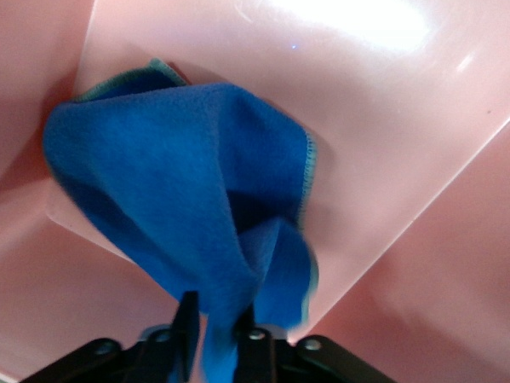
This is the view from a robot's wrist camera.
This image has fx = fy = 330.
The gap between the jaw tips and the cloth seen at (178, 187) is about 6.5 cm.
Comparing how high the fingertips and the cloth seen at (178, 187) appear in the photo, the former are lower.
